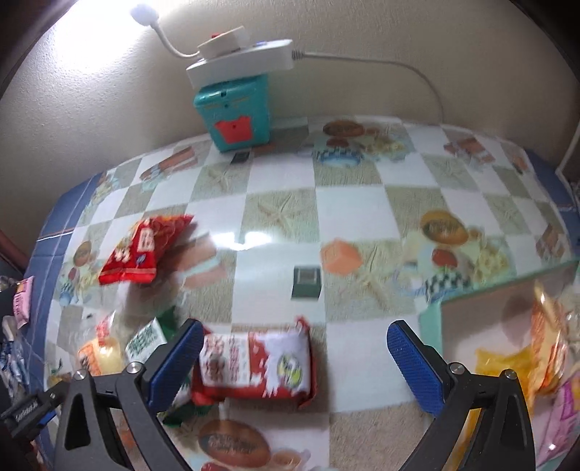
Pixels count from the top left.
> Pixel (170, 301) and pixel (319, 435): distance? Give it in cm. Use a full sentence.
The straight-line distance between pixel (170, 301) and pixel (319, 435) is 14.9 cm.
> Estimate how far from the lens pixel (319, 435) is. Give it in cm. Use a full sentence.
The camera is separated from pixel (319, 435) by 10.6 cm.
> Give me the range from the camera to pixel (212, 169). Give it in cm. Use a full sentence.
Along the camera's viewing axis, pixel (212, 169) is 23.4 cm out.
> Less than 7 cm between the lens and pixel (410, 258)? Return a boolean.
False
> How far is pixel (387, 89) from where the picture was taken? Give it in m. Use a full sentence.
Pixel (387, 89) lies at roughly 0.224 m from the camera.
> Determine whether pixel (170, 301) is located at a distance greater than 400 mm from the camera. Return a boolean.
False
